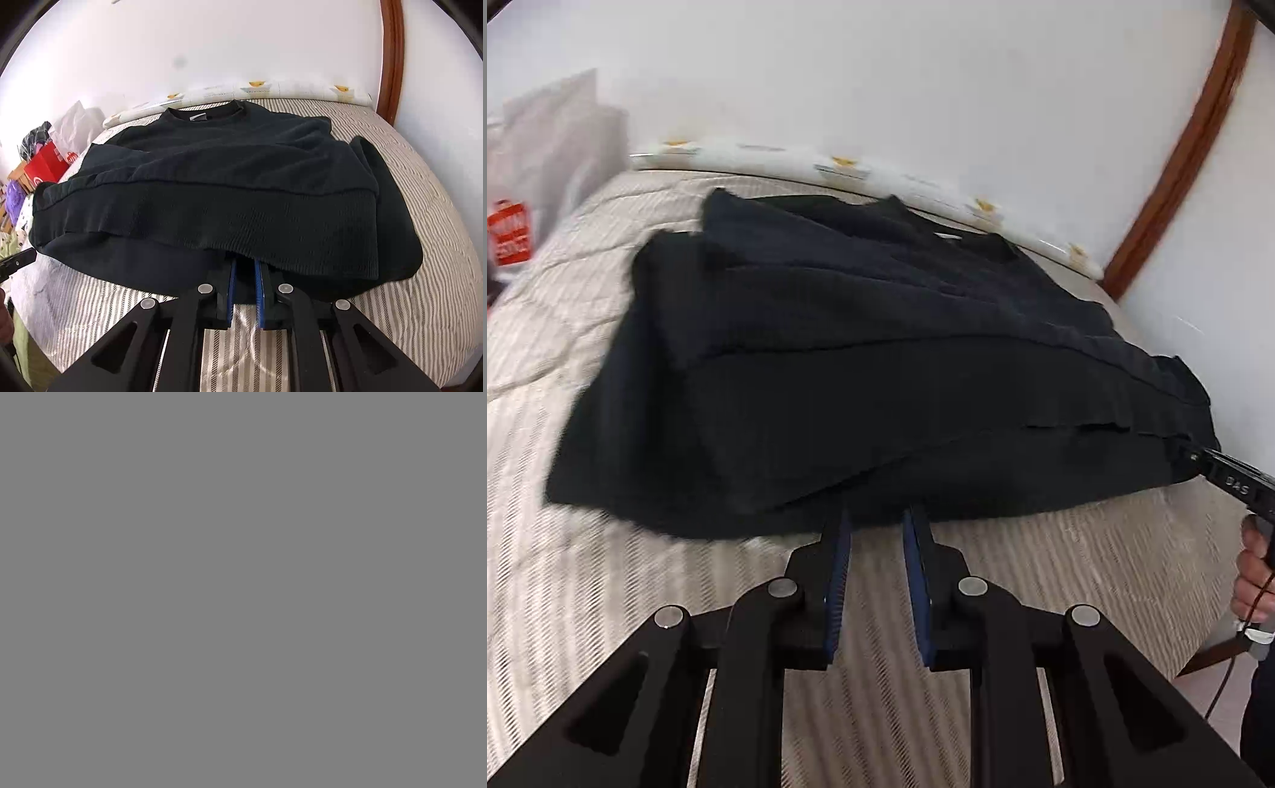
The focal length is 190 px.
Tell me which of the spot at pixel column 271, row 301 and the spot at pixel column 134, row 287 is more distant from the lens.
Answer: the spot at pixel column 134, row 287
Tell me how far into the scene the spot at pixel column 332, row 94 sits, measured from the camera. In centimeters, please.
Answer: 40.7 centimetres
Based on this photo, what's the distance between the spot at pixel column 271, row 301 and the spot at pixel column 279, row 357? In centimeters, please.
Answer: 6.3 centimetres
Distance of the spot at pixel column 207, row 354 from the lens? In centimeters, please.
Answer: 9.5 centimetres
Does the camera see the spot at pixel column 344, row 87 from a shorter distance than the spot at pixel column 279, row 357?
Answer: no
How far away does the spot at pixel column 112, row 312 sit from the point where this was shot? In centimeters, please.
Answer: 11.3 centimetres
I need the actual distance from the spot at pixel column 134, row 287 to the spot at pixel column 344, row 87, not the on-screen one. In centimeters, please.
Answer: 62.7 centimetres
How far do you reckon the spot at pixel column 332, row 94 is from the spot at pixel column 207, row 354? In centimeters, please.
Answer: 57.9 centimetres
